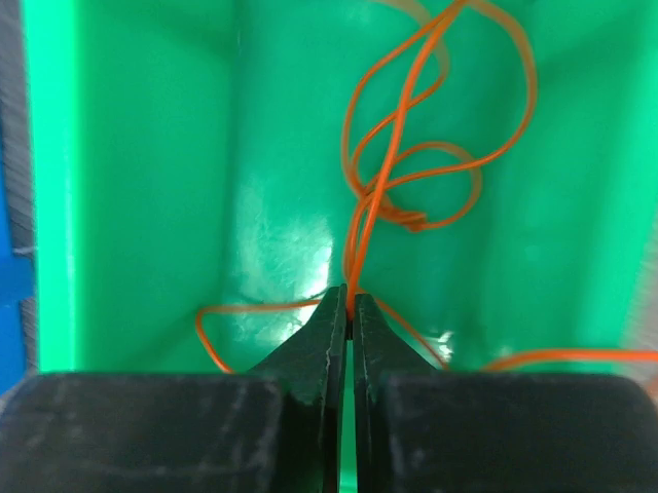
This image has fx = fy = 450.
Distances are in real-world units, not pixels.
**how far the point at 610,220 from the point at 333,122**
Approx. 9.3 cm

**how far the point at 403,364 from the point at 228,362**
Approx. 11.3 cm

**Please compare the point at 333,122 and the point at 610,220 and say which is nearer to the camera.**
The point at 610,220

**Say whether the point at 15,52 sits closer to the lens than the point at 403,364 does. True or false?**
False

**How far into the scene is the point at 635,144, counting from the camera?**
Approx. 9.1 cm

